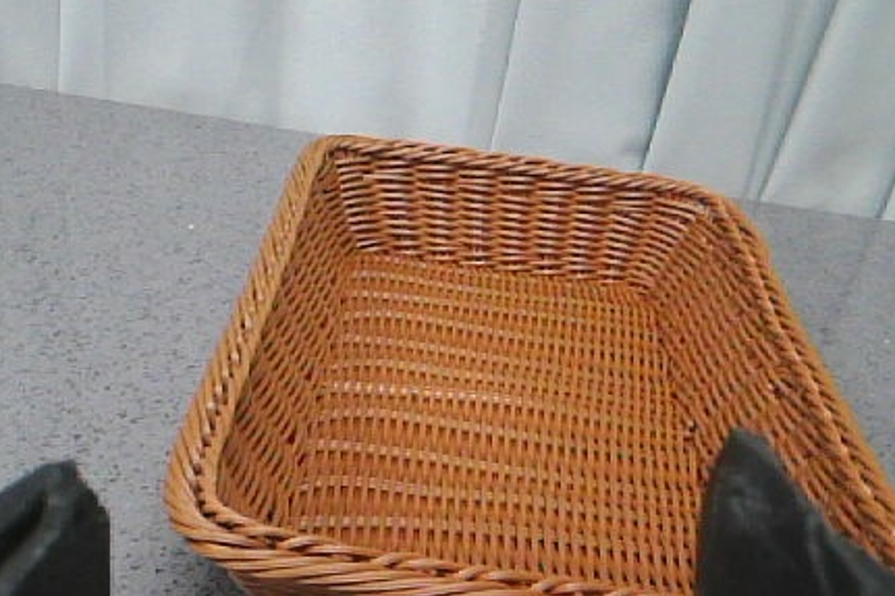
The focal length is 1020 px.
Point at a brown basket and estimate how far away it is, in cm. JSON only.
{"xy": [489, 364], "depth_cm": 49.2}
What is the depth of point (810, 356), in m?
0.432
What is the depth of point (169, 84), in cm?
74.2
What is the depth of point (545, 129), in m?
0.752
